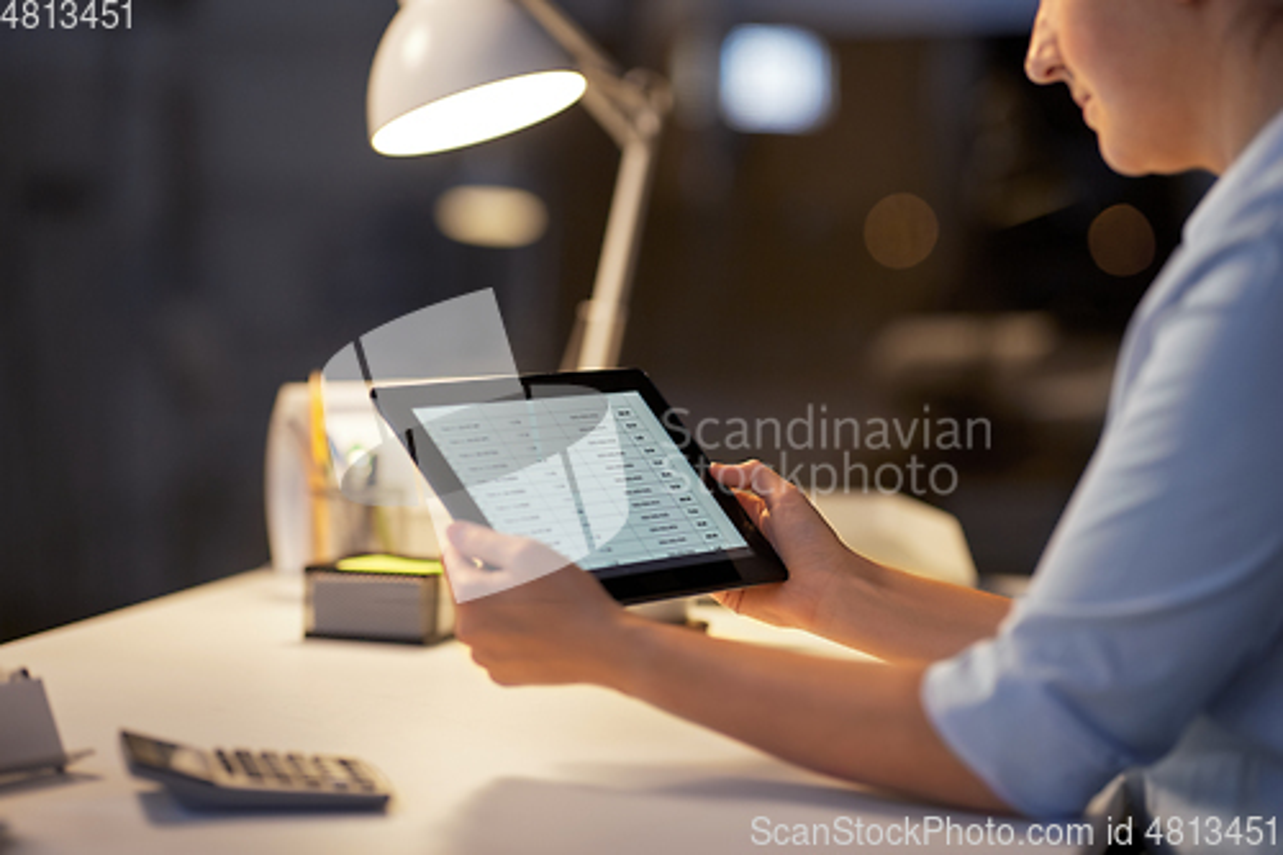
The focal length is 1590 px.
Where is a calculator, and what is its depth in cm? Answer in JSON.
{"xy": [255, 776], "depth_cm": 80.6}
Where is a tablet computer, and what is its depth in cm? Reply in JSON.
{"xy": [583, 478], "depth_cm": 95.2}
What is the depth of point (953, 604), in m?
0.979
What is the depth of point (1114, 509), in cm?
73.5
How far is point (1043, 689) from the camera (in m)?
0.743
